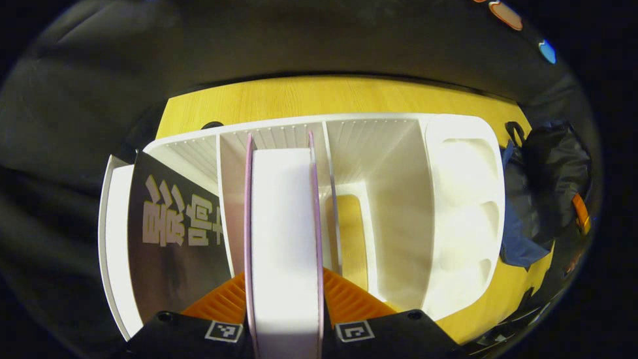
Q1. Which has the larger distance to the camera, the point at column 424, row 123 or the pink-edged book at column 284, row 251?
A) the point at column 424, row 123
B) the pink-edged book at column 284, row 251
A1. A

Q2. What distance is the point at column 207, row 327 from the camera at?
A) 122 mm
B) 53 mm
C) 81 mm
A2. B

Q3. What's the depth of the point at column 258, row 198 in this frame?
A) 103 mm
B) 50 mm
C) 24 mm
D) 212 mm
A3. A

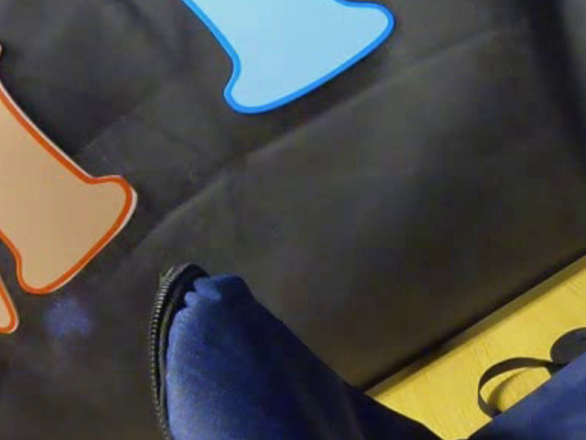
Q4. What distance is the point at column 367, row 183 from the camera at?
A) 487 mm
B) 223 mm
C) 47 mm
D) 102 mm
A4. A

Q5. What's the depth of the point at column 111, row 226 in this frame?
A) 470 mm
B) 273 mm
A5. A

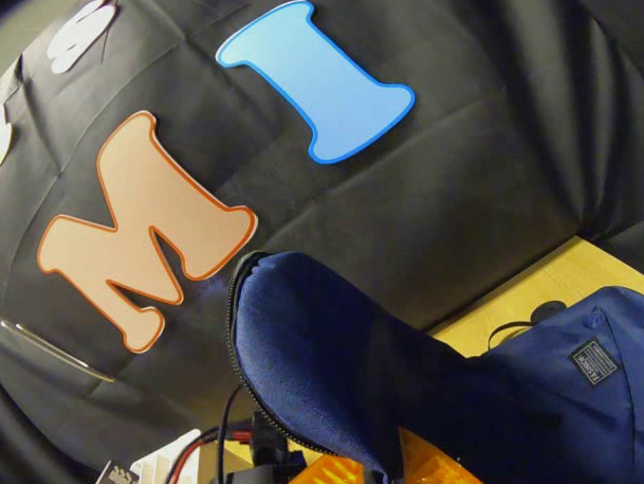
Q6. What distance is the point at column 199, row 273 from the camera at?
A) 1663 mm
B) 2956 mm
C) 936 mm
D) 527 mm
A6. D

Q7. What's the depth of the point at column 191, row 402 in this frame?
A) 325 mm
B) 1367 mm
C) 666 mm
A7. C

